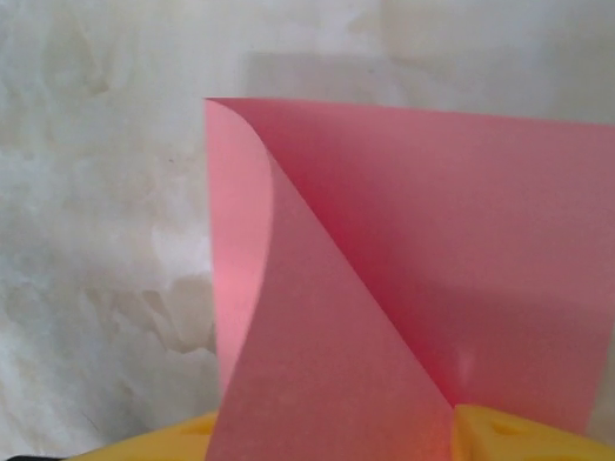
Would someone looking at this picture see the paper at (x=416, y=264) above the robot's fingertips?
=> Yes.
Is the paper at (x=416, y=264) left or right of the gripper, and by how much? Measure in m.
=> 0.013m right.
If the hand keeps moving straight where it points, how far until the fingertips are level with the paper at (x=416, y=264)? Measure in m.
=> About 0.018m.
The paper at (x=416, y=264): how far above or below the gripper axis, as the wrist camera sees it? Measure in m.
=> 0.028m up.
